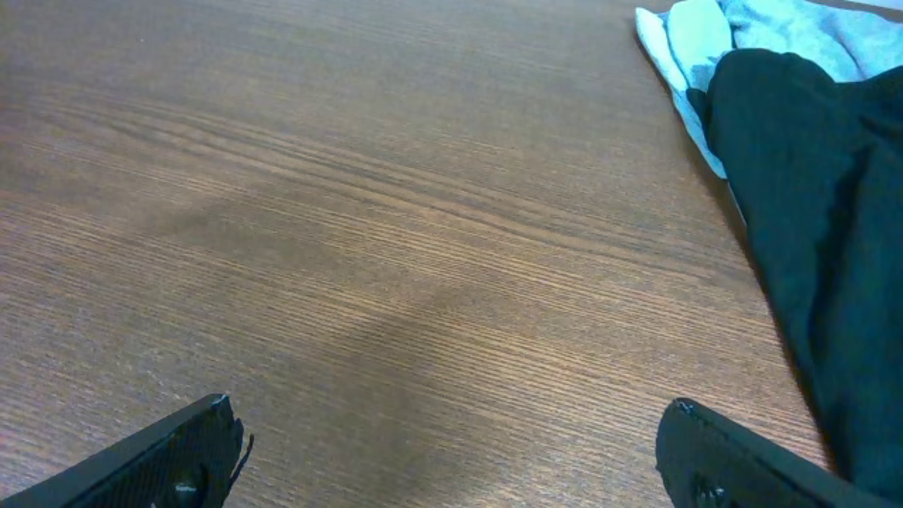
Report fingertip-to-black fabric at column 804, row 133 range.
0.309 m
